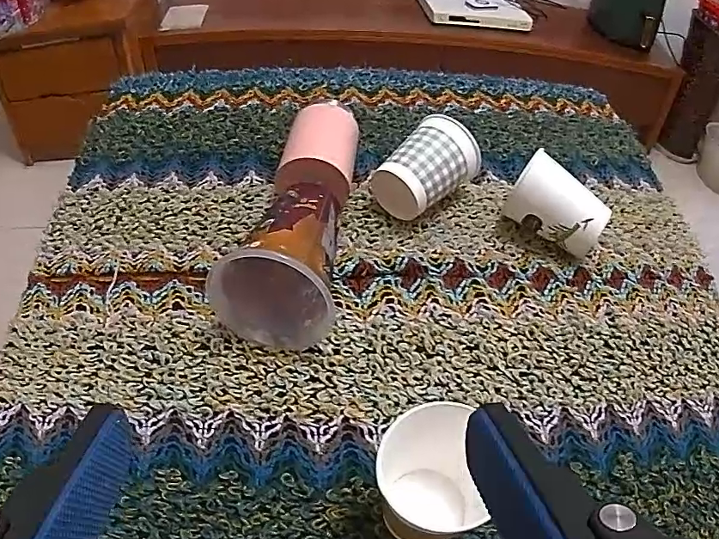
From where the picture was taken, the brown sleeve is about thirty-one centimetres away.
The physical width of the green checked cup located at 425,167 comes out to six centimetres.
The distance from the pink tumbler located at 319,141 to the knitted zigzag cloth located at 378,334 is seventeen centimetres.
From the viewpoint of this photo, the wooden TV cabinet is one hundred thirty-six centimetres away.
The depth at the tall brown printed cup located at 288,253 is thirty-four centimetres.
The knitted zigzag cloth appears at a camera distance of thirty-nine centimetres.
